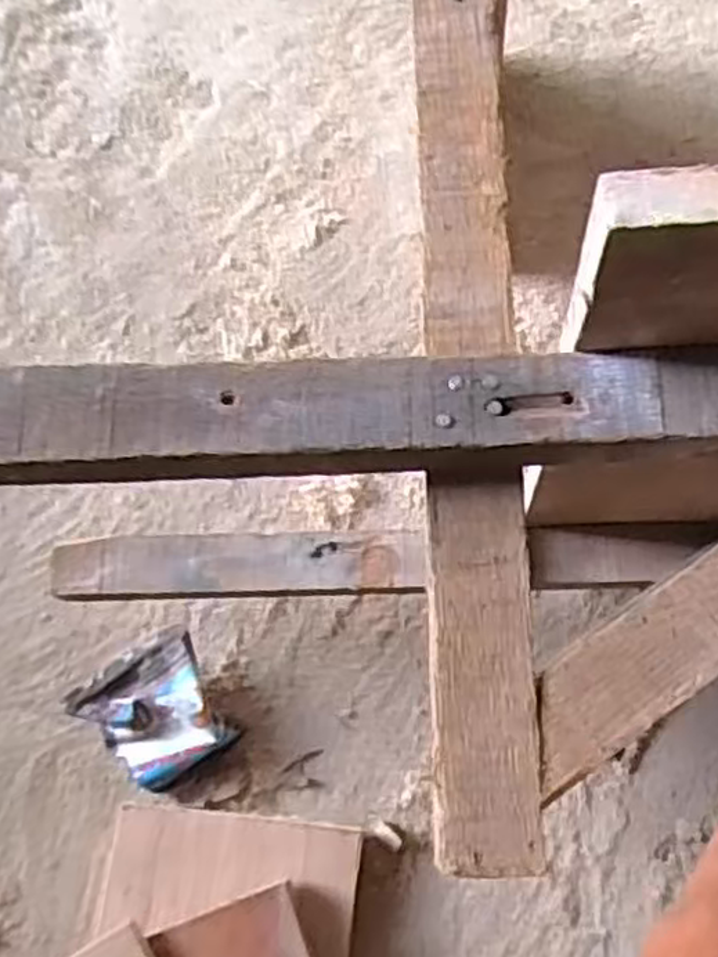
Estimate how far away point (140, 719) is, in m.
0.48
